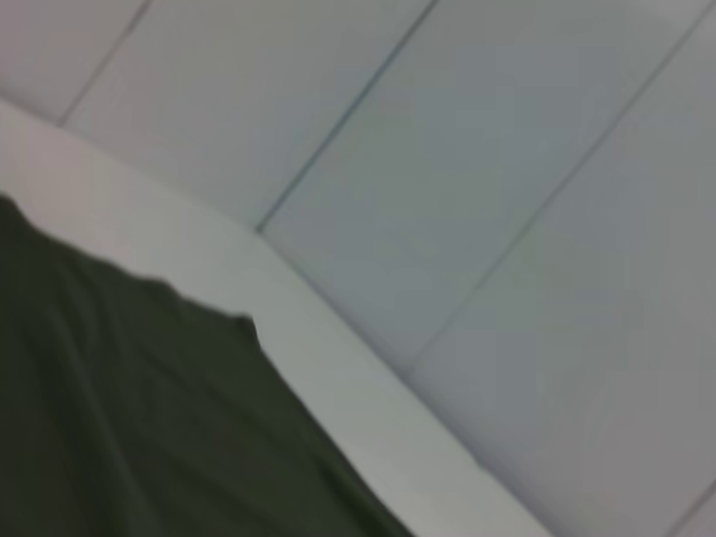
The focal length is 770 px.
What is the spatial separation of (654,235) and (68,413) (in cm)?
78.3

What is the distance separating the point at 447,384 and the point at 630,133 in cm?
42.4

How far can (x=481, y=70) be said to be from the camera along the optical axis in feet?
3.941

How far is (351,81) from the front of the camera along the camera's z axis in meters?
1.283

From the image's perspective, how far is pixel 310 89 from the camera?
1.243 meters

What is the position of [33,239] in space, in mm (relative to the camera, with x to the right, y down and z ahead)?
(-248, -22, 598)

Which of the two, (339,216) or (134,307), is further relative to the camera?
(339,216)

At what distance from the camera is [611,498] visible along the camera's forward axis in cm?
91.8

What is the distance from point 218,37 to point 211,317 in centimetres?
52.5

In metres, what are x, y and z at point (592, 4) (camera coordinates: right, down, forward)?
(0.342, -0.386, 1.132)

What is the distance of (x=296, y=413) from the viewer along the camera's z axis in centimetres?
66.5

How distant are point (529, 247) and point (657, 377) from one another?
247mm

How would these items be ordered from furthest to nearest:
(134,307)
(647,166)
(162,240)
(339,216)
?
(339,216) > (647,166) > (162,240) > (134,307)

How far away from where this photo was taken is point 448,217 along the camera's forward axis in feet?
3.792

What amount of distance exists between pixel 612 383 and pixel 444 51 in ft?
1.970

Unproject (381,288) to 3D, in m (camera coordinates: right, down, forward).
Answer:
(0.036, 0.031, 1.182)

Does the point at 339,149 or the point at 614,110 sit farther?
the point at 339,149

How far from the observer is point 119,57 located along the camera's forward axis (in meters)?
1.026

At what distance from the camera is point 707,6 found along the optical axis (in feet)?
3.412

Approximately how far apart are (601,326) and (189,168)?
64.3 centimetres

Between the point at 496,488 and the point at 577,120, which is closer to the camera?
the point at 496,488

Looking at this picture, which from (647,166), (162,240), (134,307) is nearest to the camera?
(134,307)

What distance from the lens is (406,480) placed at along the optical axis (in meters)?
0.712
